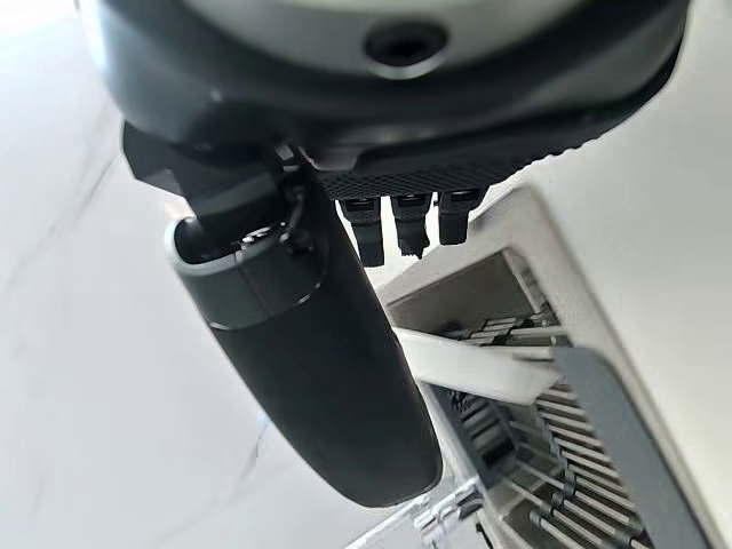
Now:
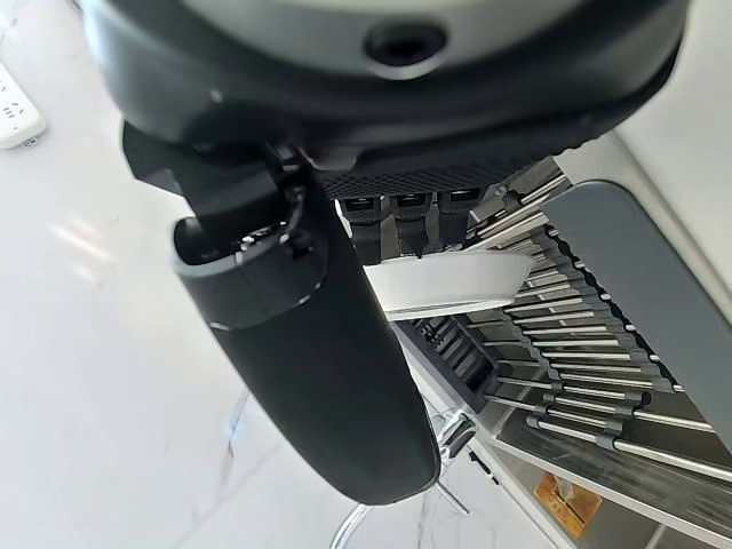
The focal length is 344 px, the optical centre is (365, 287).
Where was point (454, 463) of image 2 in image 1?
[459, 528]
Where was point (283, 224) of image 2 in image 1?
on the gripper
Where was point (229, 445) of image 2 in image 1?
[255, 447]
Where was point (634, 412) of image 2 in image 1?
[632, 539]
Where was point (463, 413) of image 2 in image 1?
[474, 484]
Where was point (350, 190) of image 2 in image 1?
on the gripper
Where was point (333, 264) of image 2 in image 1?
on the gripper
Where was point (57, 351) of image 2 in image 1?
[145, 330]
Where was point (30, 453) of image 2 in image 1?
[103, 408]
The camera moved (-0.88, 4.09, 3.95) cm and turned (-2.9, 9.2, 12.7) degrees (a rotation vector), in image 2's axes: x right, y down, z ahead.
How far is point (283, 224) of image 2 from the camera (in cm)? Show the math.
In image 1: it moves with the camera, so can't triangulate
Estimated depth ≈ 5.1 cm
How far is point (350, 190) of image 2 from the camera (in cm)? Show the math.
In image 1: it moves with the camera, so can't triangulate
Estimated depth ≈ 7.8 cm
